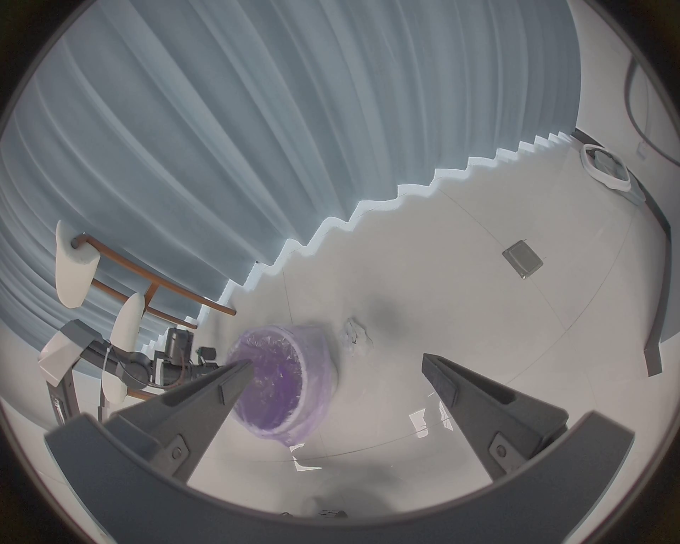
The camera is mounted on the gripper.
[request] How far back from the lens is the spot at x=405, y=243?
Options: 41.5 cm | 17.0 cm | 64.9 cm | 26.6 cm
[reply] 64.9 cm
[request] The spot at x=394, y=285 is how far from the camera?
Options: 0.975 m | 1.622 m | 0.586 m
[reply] 0.586 m
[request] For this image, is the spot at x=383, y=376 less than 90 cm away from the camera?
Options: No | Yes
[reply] Yes
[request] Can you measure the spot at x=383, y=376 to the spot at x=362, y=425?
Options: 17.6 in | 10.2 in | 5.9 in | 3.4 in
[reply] 5.9 in
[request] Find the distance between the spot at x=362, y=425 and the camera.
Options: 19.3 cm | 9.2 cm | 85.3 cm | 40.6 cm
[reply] 40.6 cm
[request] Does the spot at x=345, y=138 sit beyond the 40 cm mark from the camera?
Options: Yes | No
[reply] Yes
